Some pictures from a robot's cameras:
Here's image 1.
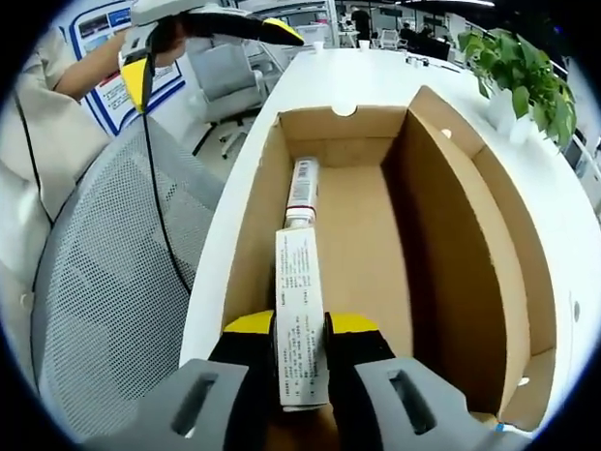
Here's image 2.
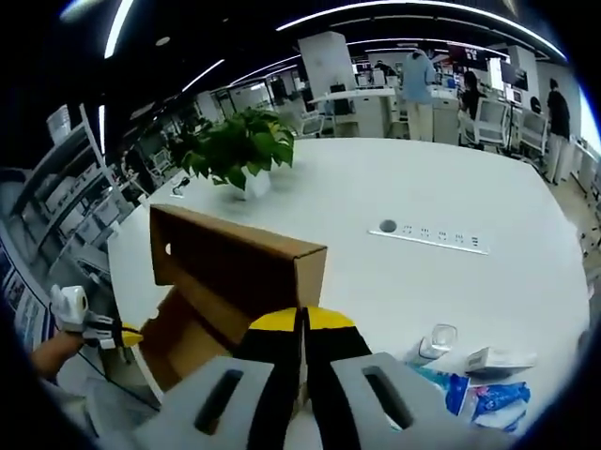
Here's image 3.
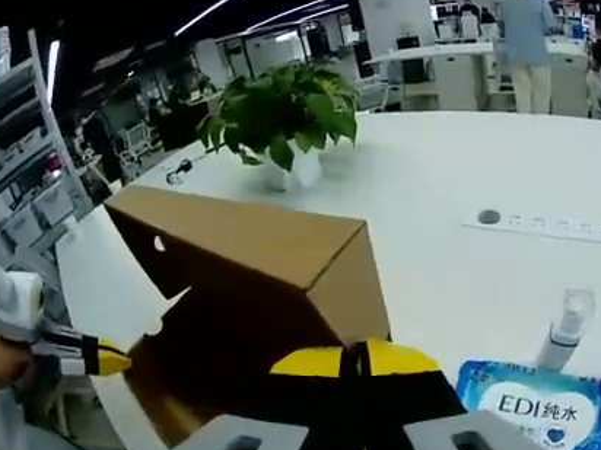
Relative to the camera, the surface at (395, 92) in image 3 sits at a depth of 3914mm.
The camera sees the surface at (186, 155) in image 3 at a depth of 1518mm.
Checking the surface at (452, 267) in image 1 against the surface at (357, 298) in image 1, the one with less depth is the surface at (452, 267) in image 1.
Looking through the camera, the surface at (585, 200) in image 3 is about 360mm away.
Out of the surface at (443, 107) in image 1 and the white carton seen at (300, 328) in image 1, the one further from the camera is the surface at (443, 107) in image 1.
